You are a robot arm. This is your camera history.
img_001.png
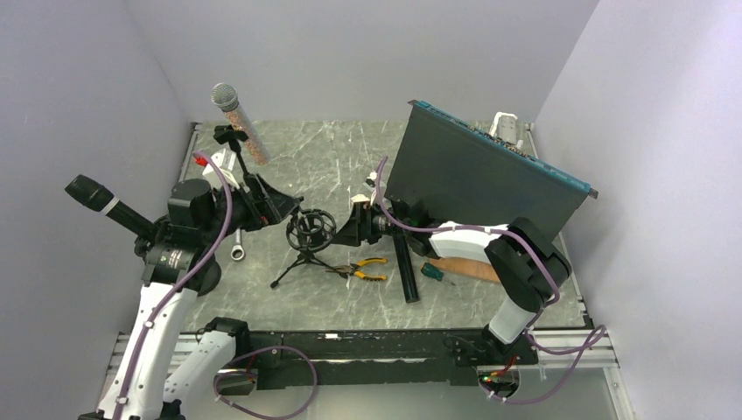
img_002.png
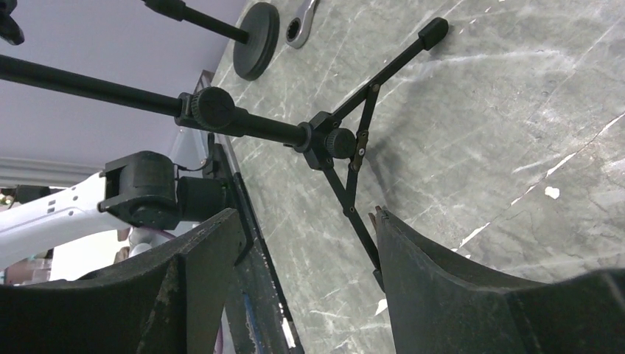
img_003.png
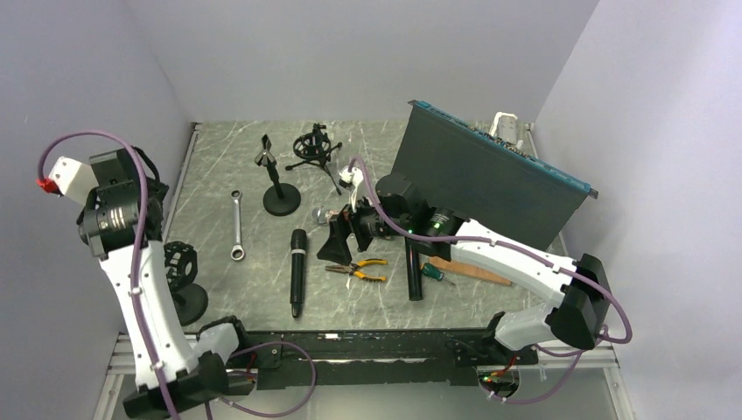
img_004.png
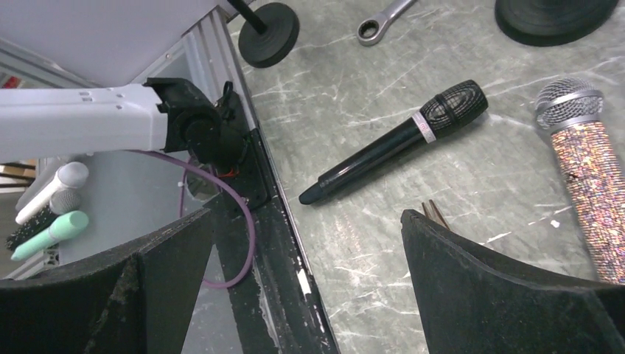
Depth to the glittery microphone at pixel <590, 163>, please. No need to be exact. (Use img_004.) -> 0.27 meters.
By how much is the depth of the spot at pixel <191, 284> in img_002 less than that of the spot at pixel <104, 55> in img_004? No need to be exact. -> 0.50 meters.
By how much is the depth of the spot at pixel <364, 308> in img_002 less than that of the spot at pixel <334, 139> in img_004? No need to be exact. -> 0.16 meters.
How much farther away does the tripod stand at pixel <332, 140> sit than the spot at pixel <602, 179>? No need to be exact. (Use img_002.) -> 0.07 meters.
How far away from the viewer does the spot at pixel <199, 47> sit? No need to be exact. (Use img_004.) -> 0.59 meters.
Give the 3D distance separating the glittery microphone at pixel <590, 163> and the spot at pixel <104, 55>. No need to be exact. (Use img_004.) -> 0.74 meters.
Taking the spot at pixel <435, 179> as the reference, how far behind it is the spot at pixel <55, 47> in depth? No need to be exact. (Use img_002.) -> 0.28 meters.
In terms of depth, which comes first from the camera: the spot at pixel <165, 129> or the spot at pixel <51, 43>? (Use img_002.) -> The spot at pixel <51, 43>.
